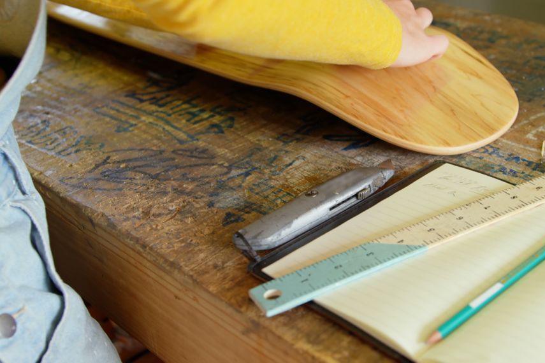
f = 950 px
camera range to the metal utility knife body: 721 mm
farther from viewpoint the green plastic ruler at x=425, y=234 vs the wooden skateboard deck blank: the wooden skateboard deck blank
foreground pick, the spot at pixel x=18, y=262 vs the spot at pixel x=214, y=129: the spot at pixel x=18, y=262
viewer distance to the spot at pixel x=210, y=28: 676 mm
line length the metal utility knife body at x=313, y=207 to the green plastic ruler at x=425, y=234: 91 mm
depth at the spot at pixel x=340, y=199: 734 mm
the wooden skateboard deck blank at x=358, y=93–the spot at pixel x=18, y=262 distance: 325 mm
